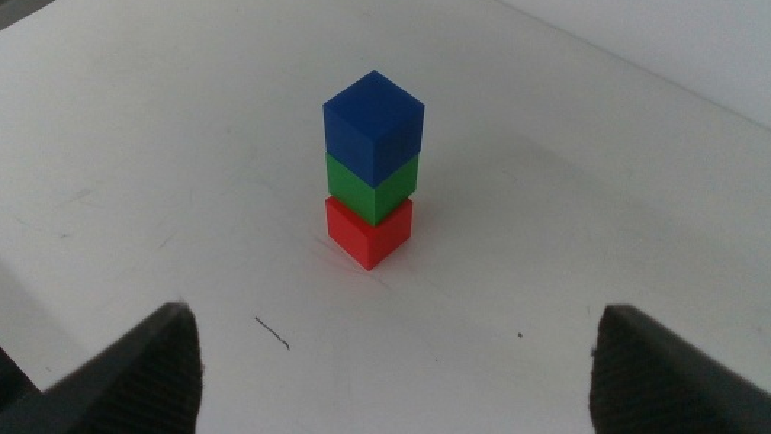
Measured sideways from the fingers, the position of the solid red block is 0.2cm to the left.
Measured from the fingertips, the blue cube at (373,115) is 32.5cm away.
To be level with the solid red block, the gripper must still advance 35.6cm.
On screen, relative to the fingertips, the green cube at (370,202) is higher.
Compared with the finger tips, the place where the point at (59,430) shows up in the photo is lower.
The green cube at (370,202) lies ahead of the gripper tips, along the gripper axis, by 34.0cm.
